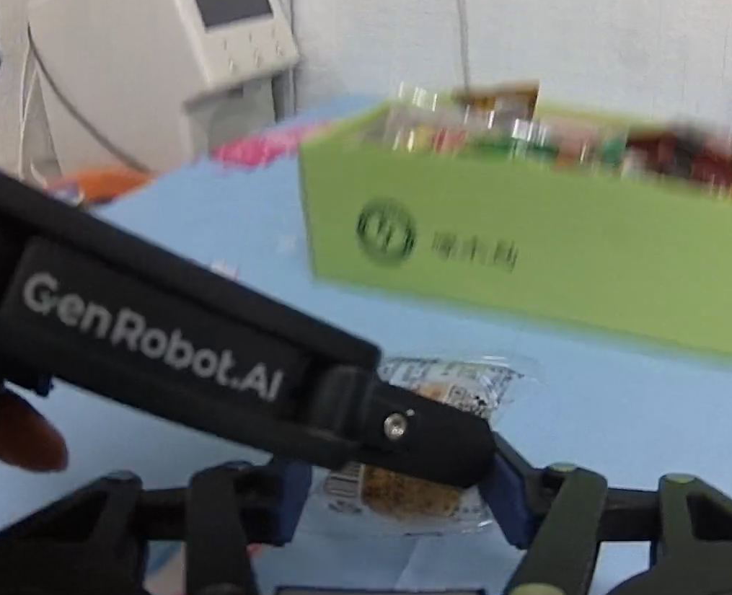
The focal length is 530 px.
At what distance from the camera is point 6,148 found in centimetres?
88.8

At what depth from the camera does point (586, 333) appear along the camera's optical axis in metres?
0.272

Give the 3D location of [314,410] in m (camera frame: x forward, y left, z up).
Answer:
(0.092, 0.009, -0.020)

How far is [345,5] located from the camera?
0.787m

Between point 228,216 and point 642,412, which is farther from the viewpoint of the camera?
point 228,216

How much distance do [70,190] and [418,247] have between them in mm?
669

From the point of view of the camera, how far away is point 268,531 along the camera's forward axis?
0.091 meters

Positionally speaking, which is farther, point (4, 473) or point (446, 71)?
point (446, 71)

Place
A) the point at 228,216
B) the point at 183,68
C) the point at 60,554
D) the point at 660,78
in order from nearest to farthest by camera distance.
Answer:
the point at 60,554 → the point at 228,216 → the point at 660,78 → the point at 183,68

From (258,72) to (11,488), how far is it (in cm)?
71.4

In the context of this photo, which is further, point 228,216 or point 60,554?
point 228,216

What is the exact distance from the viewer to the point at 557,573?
0.060 meters

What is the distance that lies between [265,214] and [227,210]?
4.0 cm

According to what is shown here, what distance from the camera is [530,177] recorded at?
0.265m

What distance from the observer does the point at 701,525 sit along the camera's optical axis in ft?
0.247

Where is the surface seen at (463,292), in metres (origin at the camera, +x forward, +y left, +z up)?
(0.317, -0.058, 0.003)

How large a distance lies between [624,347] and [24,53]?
115.3 cm

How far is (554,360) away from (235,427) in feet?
0.681

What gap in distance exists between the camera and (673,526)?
69 millimetres

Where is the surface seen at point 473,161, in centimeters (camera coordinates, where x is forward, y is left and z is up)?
(27.4, -5.6, 7.2)

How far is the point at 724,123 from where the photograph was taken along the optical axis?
605 mm

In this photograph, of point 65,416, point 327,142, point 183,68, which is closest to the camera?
point 65,416

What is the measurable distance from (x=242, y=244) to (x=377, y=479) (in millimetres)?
285
